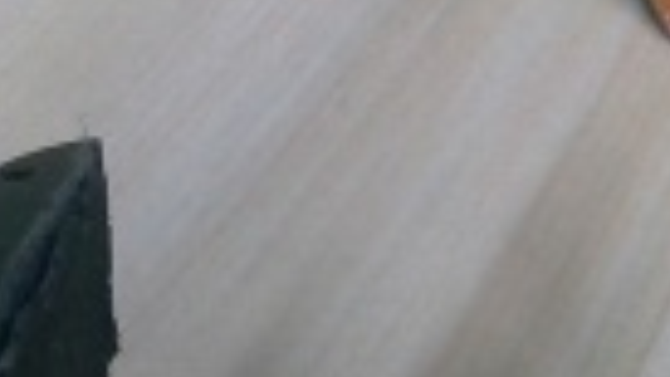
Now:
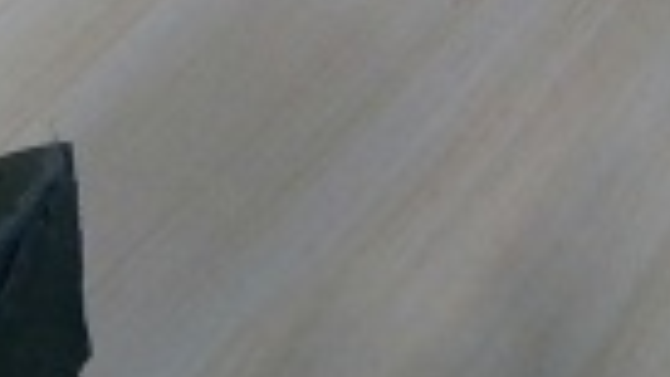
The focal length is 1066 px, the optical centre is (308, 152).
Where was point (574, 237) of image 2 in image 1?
[416, 236]
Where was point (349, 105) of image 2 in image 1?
[177, 107]
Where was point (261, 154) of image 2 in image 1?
hidden
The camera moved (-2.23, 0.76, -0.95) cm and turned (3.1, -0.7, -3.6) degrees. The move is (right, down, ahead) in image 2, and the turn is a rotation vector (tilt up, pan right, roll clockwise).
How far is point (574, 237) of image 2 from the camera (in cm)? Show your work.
Same point in image 1: (416, 236)
Lens distortion: small
Corrected for the turn = (416, 236) rotated by (-3.1, 0.7, 3.6) degrees = (422, 302)
Shift in x = 422 - 574 = -152 px
Pixels from centre = 422 - 308 = 114 px
Depth = (focal length * move right - pixels from centre * move ahead) / shift = (1066 * (-2.23) - 114 * (-0.95)) / (-152) = (-2377.18 - (-108.3)) / (-152) = -2268.88 / (-152) = 14.9 cm
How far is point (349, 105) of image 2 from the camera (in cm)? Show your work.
Same point in image 1: (177, 107)
Lens distortion: small
Corrected for the turn = (177, 107) rotated by (-3.1, 0.7, 3.6) degrees = (192, 157)
Shift in x = 192 - 349 = -157 px
Pixels from centre = 192 - 308 = -116 px
Depth = (focal length * move right - pixels from centre * move ahead) / shift = (1066 * (-2.23) - (-116) * (-0.95)) / (-157) = (-2377.18 - 110.2) / (-157) = -2487.38 / (-157) = 15.8 cm
